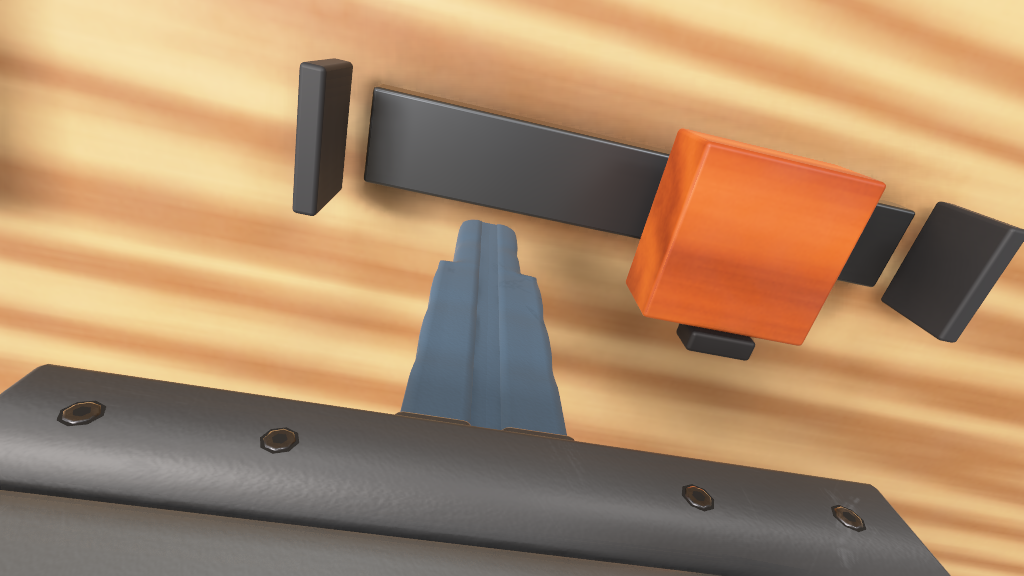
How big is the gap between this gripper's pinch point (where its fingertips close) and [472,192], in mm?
61

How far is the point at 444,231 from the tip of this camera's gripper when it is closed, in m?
0.09

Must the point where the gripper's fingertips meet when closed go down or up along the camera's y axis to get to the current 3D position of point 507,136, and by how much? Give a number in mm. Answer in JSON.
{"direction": "up", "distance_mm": 57}

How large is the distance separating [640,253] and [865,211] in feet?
0.29

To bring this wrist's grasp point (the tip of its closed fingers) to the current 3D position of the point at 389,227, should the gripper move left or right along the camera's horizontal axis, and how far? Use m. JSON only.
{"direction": "left", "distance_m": 0.057}

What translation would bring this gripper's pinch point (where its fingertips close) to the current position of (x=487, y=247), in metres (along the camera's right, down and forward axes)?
(0.003, 0.001, -0.029)

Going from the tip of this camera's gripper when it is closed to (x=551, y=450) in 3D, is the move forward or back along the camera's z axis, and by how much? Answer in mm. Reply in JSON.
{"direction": "back", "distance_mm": 130}

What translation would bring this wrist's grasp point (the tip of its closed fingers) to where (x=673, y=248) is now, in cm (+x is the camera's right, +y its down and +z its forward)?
(7.6, -0.1, 0.1)

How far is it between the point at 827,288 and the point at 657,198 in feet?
0.26

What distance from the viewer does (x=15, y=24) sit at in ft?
0.80

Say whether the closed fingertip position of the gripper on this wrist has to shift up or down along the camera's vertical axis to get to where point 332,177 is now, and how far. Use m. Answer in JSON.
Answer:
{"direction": "up", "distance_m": 0.035}

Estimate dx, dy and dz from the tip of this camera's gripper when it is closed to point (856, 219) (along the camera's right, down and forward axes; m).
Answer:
(0.147, -0.012, -0.001)

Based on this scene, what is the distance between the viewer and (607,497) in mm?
72

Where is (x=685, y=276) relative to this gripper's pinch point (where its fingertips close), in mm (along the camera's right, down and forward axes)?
(82, 10, 7)

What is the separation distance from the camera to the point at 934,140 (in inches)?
11.11

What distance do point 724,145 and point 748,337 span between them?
87 millimetres

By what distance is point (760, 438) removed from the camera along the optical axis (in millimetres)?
368

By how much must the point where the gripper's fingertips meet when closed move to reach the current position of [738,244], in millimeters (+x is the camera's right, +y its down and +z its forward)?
(102, -3, 2)

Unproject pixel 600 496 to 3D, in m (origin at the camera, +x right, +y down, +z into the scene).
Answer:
(0.012, 0.029, 0.072)

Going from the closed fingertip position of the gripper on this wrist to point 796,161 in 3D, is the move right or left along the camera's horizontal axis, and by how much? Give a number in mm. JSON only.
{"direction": "right", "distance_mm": 118}
